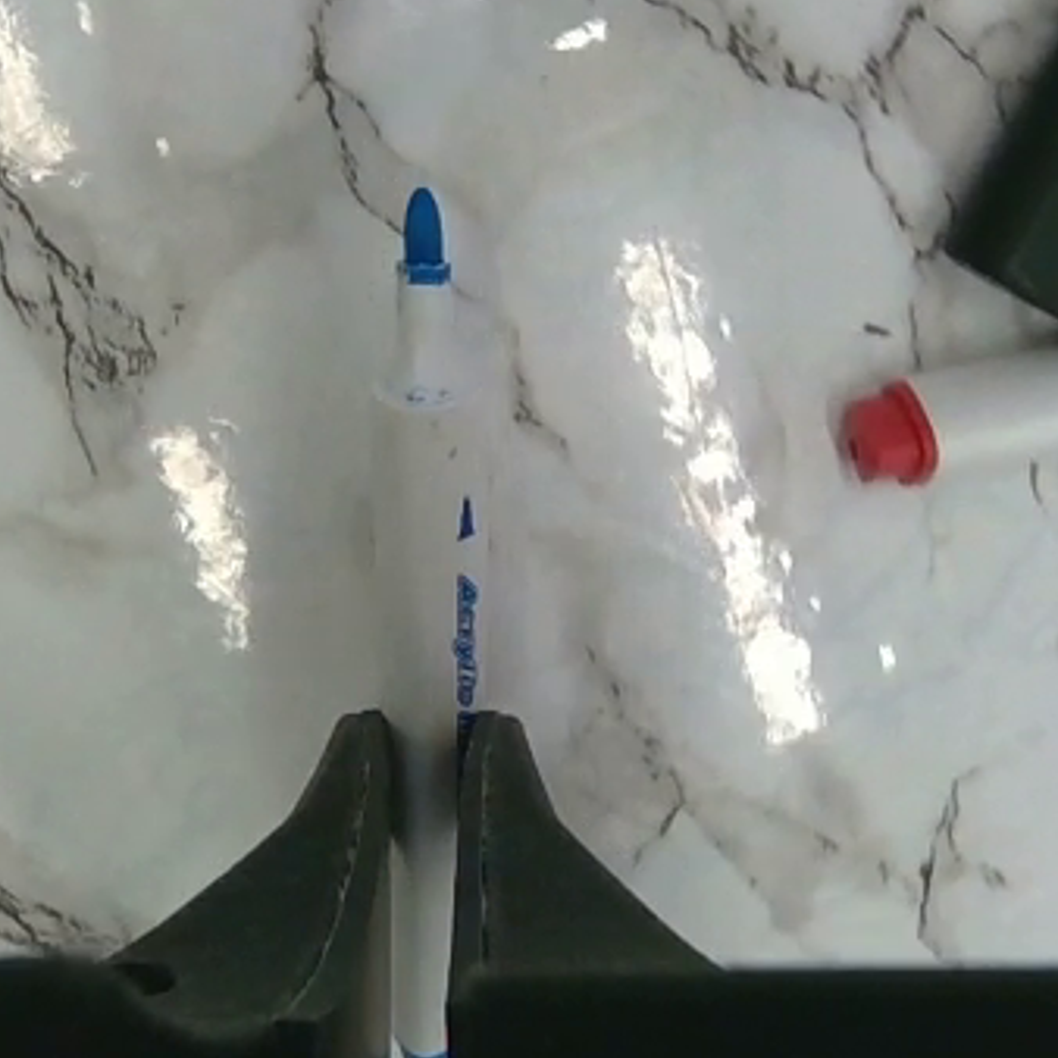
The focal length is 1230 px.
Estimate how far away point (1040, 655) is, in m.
0.16
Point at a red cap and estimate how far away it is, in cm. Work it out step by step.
Pixel: (890, 433)
Endpoints: (870, 397), (909, 482)
Size in pixels = sqrt((909 - 870)^2 + (482 - 397)^2) = 94 px
Real size ≈ 1.1 cm
Distance from the camera = focal length * real size / size in pixels = 1230 * 1.1 / 94 = 14.4 cm
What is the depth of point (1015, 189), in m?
0.13
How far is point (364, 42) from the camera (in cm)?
13.1
